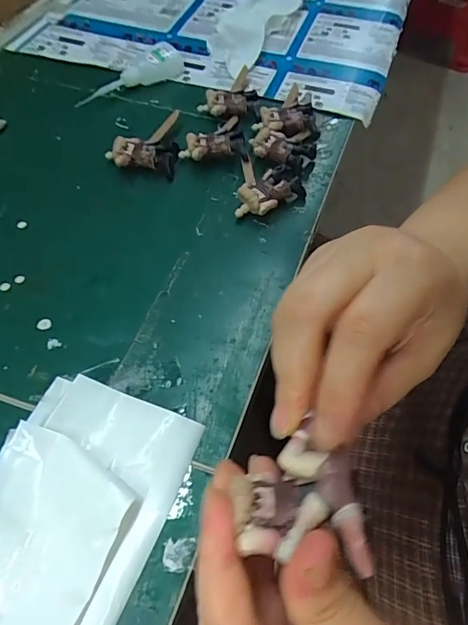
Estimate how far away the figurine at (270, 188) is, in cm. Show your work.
Endpoints: (234, 213), (304, 188)
Physical size: about 6.3 cm
Size in pixels = sqrt((304 - 234)^2 + (213 - 188)^2) = 74 px
Focal length: about 420 px
Depth = focal length * physical size / size in pixels = 420 * 6.3 / 74 = 35.8 cm
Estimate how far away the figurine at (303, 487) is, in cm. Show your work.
Endpoints: (307, 416), (368, 578)
Physical size: about 6.3 cm
Size in pixels = sqrt((368 - 307)^2 + (578 - 416)^2) = 173 px
Depth = focal length * physical size / size in pixels = 420 * 6.3 / 173 = 15.3 cm
